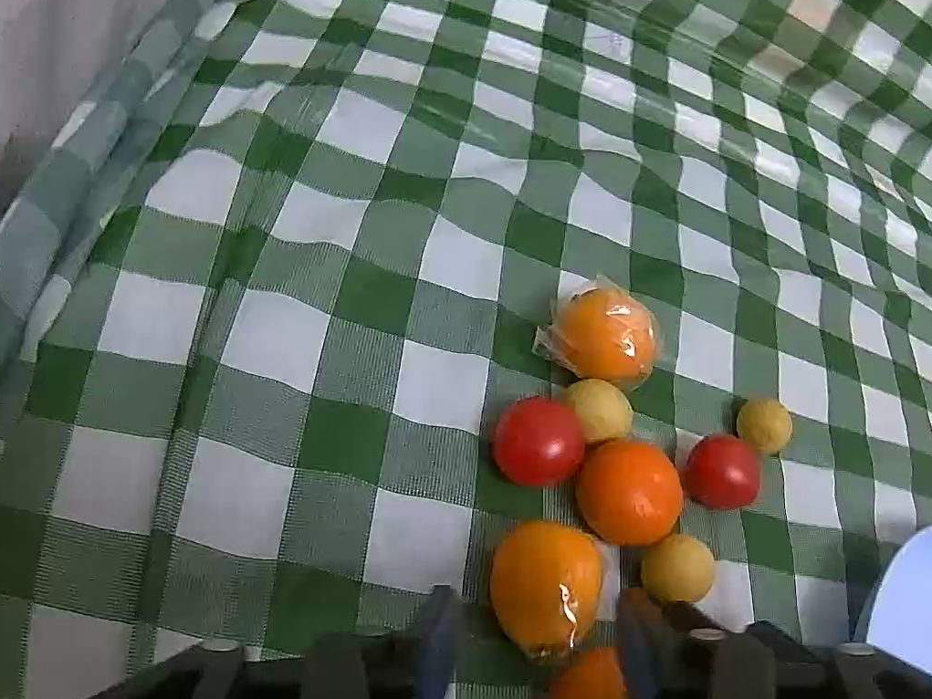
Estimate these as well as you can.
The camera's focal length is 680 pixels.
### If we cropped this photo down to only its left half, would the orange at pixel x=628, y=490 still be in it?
no

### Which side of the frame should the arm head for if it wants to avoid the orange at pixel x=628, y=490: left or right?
left

